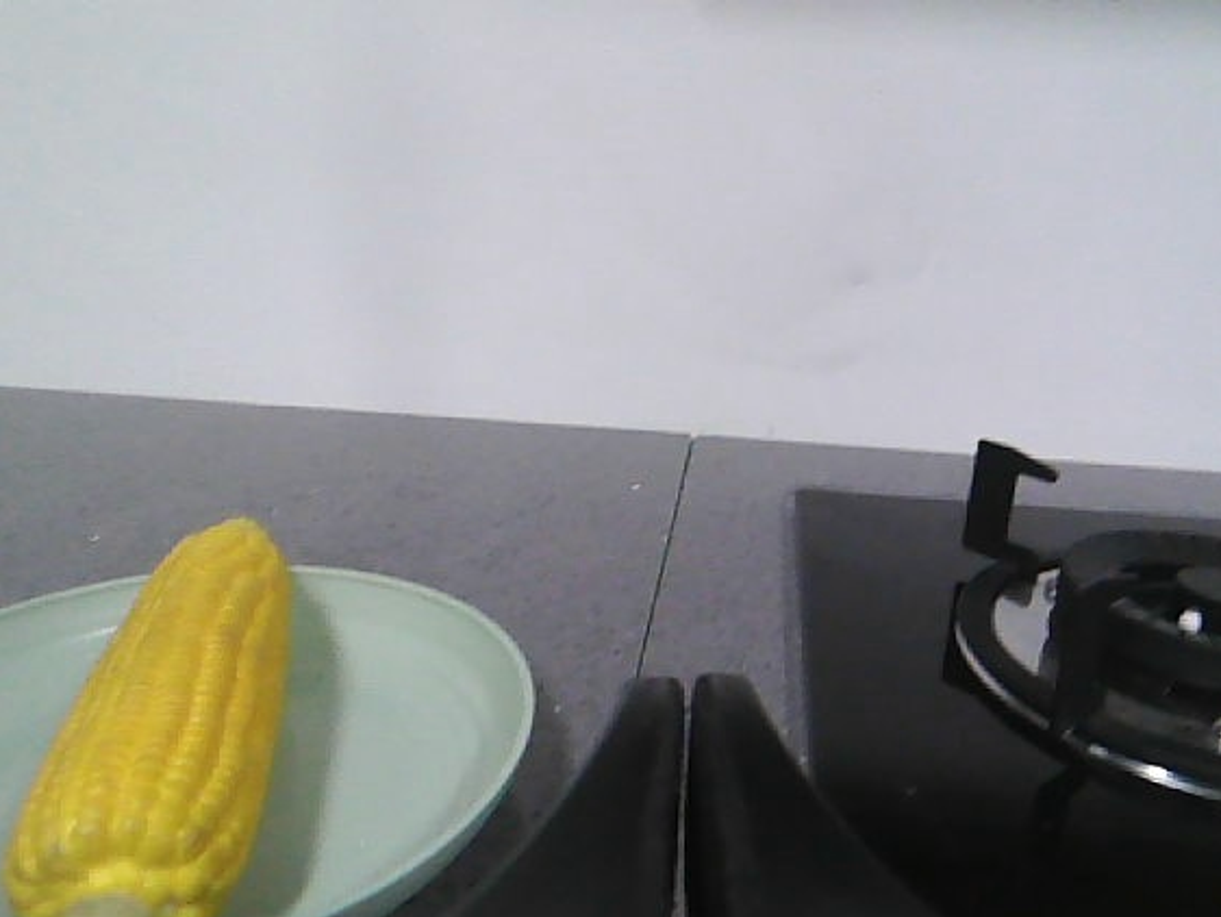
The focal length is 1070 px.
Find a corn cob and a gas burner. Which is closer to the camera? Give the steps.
Corn cob: at (133, 837), depth ≈ 23.3 cm
Gas burner: at (1196, 663), depth ≈ 35.2 cm
Comparison: 23.3 < 35.2
Answer: corn cob
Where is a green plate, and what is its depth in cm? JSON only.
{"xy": [409, 715], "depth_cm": 33.9}
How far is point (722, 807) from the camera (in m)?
0.088
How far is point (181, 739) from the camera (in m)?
0.255
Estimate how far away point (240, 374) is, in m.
0.668
